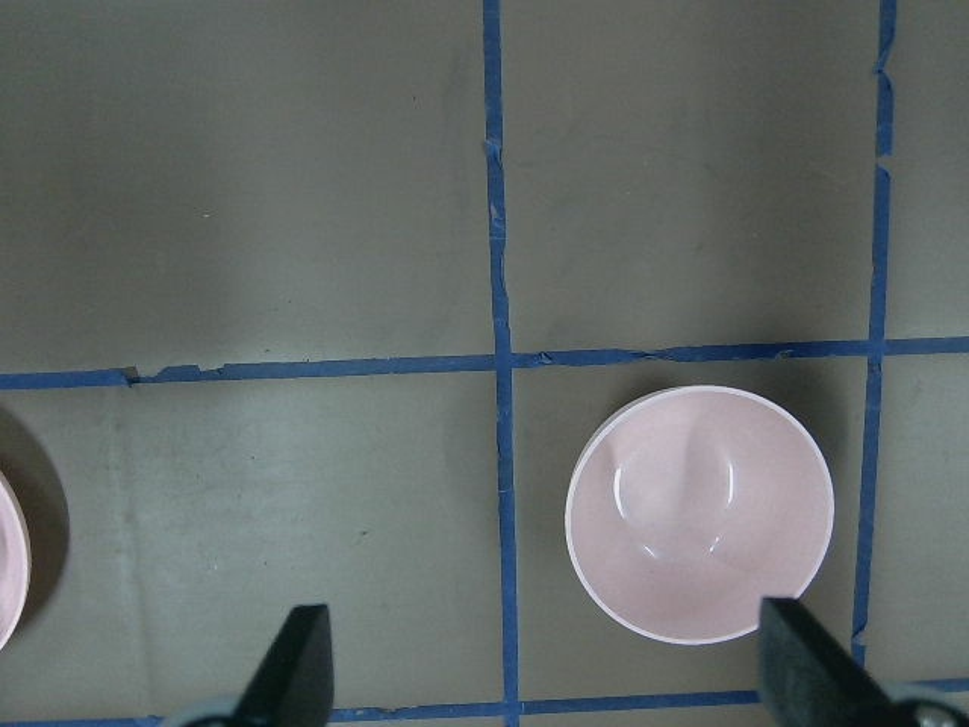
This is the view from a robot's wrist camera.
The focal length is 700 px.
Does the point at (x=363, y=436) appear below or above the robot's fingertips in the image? above
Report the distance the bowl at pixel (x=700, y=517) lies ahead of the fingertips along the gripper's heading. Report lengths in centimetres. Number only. 29
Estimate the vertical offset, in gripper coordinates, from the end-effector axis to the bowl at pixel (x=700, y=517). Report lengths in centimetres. 7 down
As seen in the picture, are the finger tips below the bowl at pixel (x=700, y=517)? yes
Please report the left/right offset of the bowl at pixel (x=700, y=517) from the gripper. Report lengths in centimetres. 13 right
